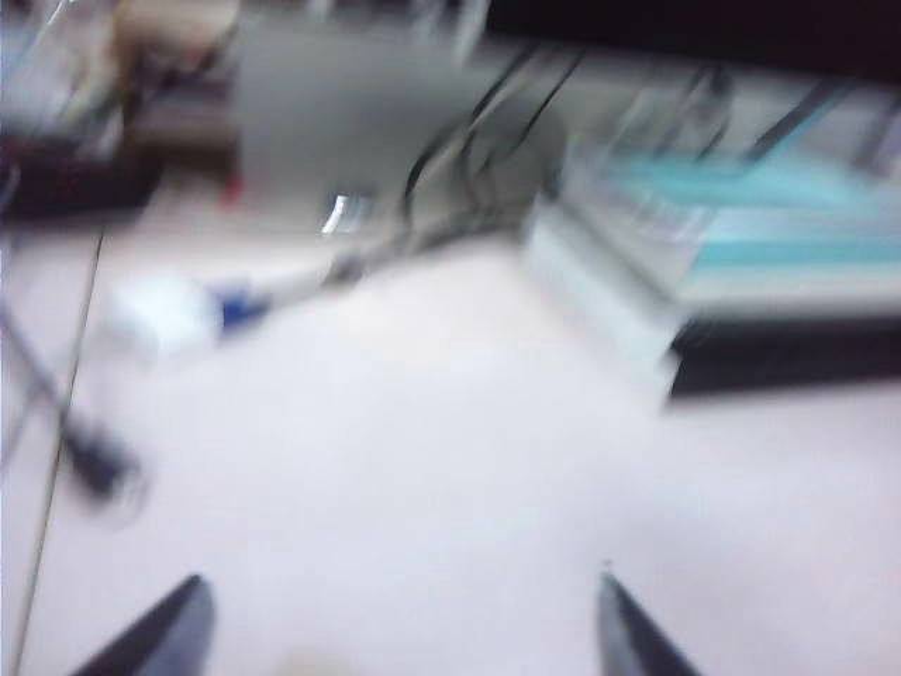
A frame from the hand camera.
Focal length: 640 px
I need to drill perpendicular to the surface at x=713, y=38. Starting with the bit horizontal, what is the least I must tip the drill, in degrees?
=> 0°
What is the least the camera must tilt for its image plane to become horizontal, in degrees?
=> 58°
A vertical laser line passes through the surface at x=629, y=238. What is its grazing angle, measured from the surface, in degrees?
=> 9°
